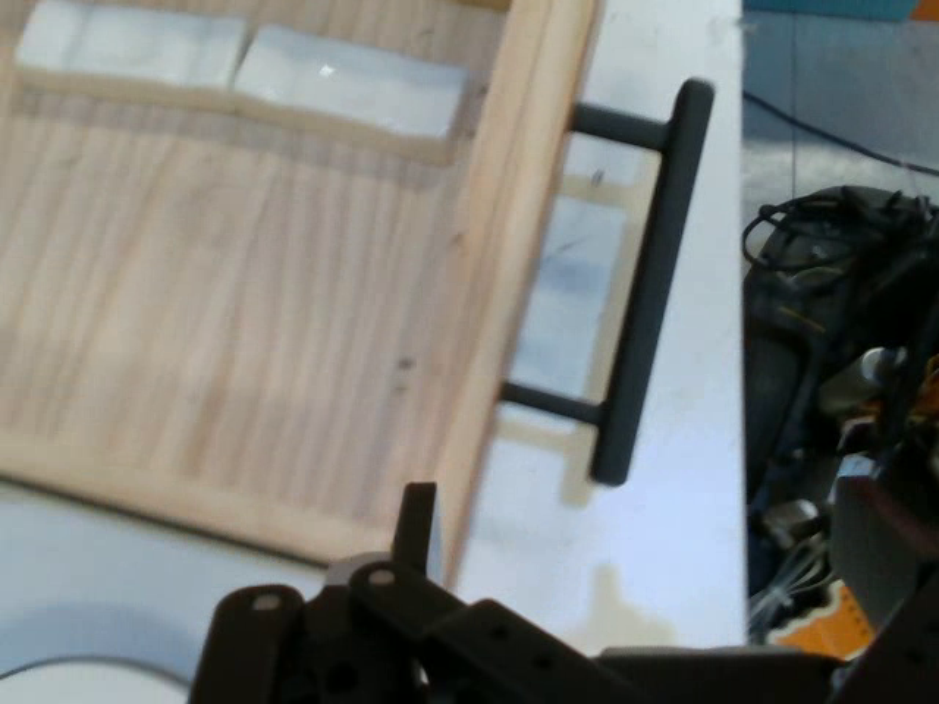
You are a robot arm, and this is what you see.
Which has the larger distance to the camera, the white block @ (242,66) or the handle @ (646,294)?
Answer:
The white block is the more distant one.
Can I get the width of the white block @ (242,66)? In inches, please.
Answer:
About 1.8 inches across.
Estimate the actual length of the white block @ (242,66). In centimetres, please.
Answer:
I'd say 10.5 centimetres.
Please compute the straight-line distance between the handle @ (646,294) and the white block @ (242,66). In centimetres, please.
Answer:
Just about 21.7 centimetres.
